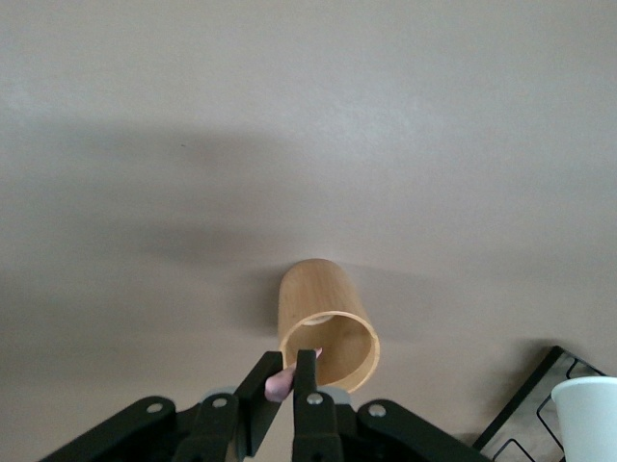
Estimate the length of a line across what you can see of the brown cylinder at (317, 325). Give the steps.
True size ≈ 7.5 cm
Edge pixels: (279, 325), (370, 325)
Size in the image = 370 − 279 = 91 px
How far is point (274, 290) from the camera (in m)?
0.408
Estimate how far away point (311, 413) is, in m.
0.110
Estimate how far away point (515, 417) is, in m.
0.467
